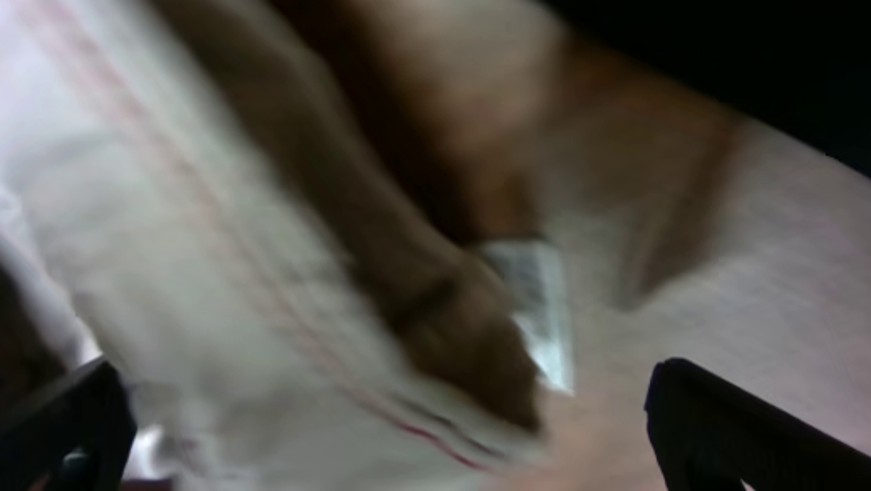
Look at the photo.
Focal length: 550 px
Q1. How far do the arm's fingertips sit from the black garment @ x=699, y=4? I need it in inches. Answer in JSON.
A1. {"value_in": 3.1}

